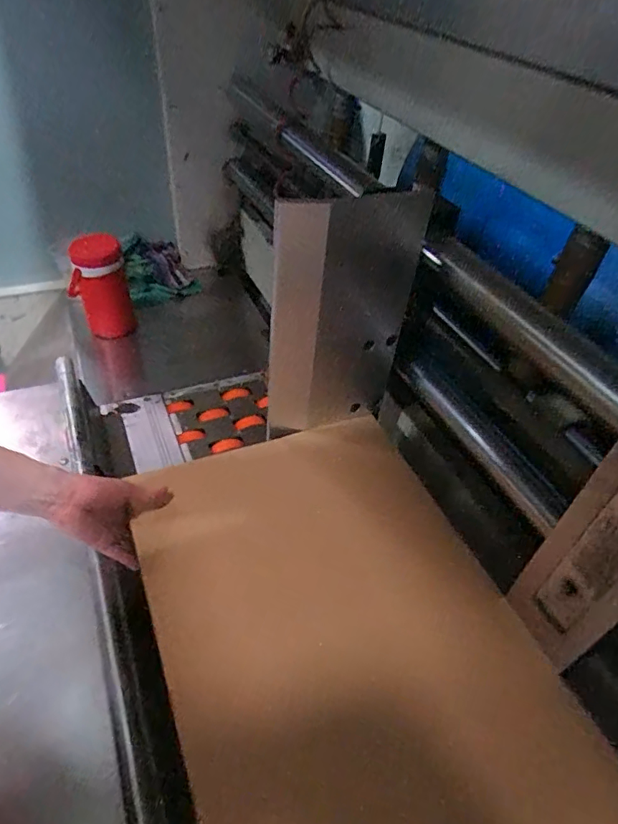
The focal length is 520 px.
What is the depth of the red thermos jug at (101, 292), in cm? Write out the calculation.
Endpoints: (87, 234), (109, 339)
Physical size ≈ 26.9 cm
Apparent size = √((109 − 87)² + (339 − 234)²) = 107 px
Distance = focal length × physical size ÷ apparent size = 520 × 26.9 ÷ 107 = 130.7 cm
